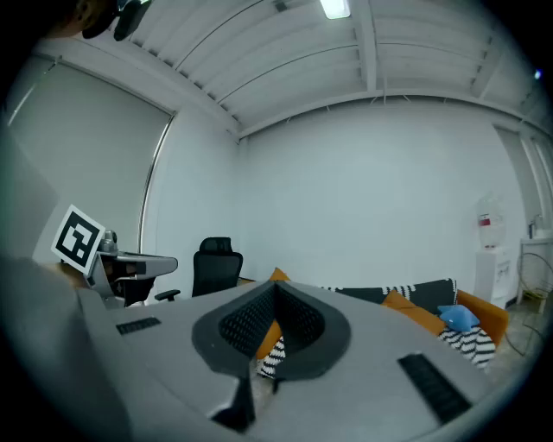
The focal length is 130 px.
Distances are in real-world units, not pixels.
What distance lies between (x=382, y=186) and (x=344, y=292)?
99.6 centimetres

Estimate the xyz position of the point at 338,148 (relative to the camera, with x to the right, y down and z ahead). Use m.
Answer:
(0.645, -0.750, 1.222)

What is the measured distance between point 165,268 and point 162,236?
1.101 metres

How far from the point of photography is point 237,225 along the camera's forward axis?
1666 mm

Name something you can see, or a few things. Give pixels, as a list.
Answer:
- blue pillow (455,317)
- orange pillow (413,312)

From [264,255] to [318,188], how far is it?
931 millimetres

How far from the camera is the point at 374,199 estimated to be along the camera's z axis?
1.005 meters

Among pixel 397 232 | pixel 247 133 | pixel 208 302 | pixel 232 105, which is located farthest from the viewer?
pixel 247 133

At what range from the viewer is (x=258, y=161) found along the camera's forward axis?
1.709 meters

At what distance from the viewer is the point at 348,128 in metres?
1.186

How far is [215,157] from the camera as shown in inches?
57.99

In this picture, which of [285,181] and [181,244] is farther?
[285,181]

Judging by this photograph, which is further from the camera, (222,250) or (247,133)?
(247,133)

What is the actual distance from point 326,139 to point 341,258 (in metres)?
1.274

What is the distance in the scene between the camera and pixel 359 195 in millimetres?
1077

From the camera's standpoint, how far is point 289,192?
1.412m

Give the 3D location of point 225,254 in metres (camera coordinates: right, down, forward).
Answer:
(-0.486, 0.339, 1.154)

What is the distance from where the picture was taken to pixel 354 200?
3.578ft
